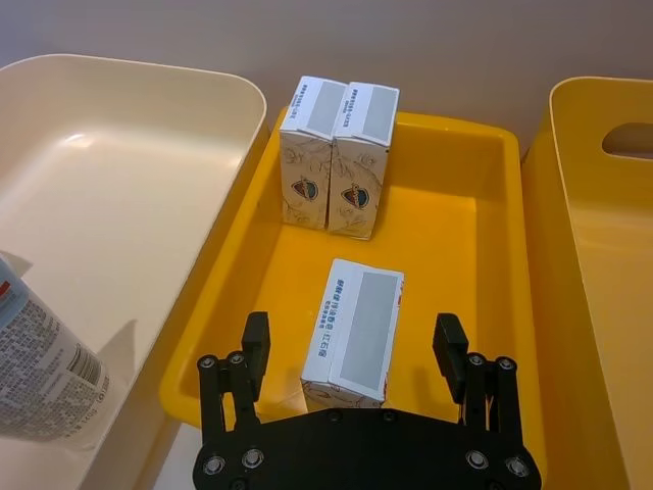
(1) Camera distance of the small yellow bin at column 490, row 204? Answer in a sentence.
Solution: Relative to the camera, the small yellow bin at column 490, row 204 sits at a depth of 30.4 cm.
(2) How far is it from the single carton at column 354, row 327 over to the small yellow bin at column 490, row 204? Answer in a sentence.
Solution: A straight line from the single carton at column 354, row 327 to the small yellow bin at column 490, row 204 would be 18.4 cm long.
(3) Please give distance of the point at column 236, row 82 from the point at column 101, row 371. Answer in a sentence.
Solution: The Euclidean distance from the point at column 236, row 82 to the point at column 101, row 371 measures 23.7 cm.
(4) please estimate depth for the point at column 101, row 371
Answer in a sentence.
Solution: The point at column 101, row 371 lies at roughly 22.3 cm from the camera.
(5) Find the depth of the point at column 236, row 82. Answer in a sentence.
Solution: The range from the camera to the point at column 236, row 82 is 32.9 cm.
